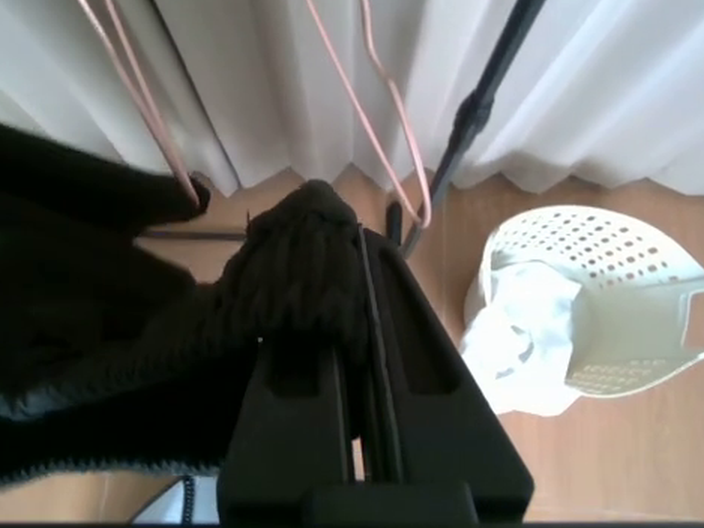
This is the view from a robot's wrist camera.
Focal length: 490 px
Is the point at <637, 236> further away from the camera than the point at <646, 179>?
=> no
Estimate how far from the lens the point at <219, 249> is.
=> 1.35 meters
Work out how far the point at <219, 249> is from the point at <563, 146>.
=> 0.90 meters
Is it more than 0.8 meters from the camera to the point at <572, 507>?
=> yes
What is the distance between the camera and the point at <563, 146>?
=> 1.15 meters
From the camera's point of view, is the point at <598, 449> more than 0.9 meters away?
=> yes
How far does the point at <653, 251> lie from the point of view of this shot?
=> 1.07 meters
